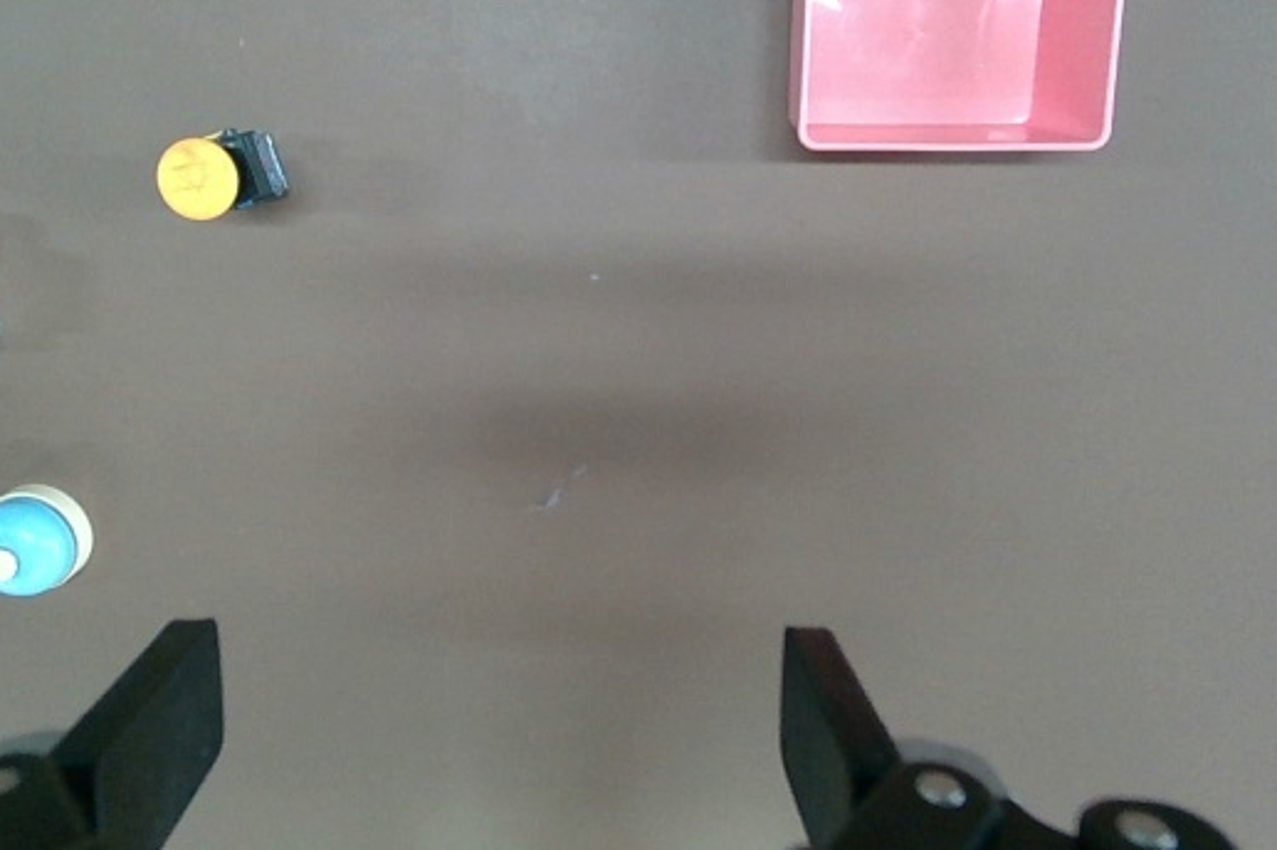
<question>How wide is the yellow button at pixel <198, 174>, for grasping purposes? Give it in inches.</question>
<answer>1.5</answer>
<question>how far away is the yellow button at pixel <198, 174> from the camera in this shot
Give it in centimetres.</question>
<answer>45.4</answer>
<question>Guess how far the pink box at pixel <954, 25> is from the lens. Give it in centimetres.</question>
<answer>50.0</answer>
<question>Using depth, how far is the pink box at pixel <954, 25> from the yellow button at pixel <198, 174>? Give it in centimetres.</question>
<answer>39.0</answer>
